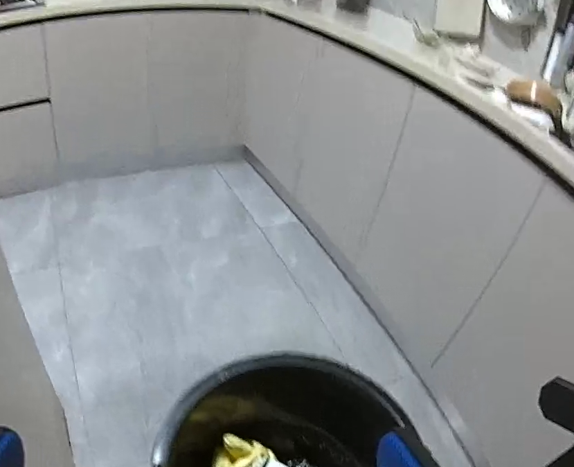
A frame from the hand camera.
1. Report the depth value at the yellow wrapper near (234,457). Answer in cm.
39.6 centimeters
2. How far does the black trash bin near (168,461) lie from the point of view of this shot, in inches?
11.3 inches
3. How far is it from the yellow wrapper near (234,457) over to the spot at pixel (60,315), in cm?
99.2 centimeters
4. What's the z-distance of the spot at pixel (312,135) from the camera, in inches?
60.3 inches
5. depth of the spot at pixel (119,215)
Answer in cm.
159.2 centimeters
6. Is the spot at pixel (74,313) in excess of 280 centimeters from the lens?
no
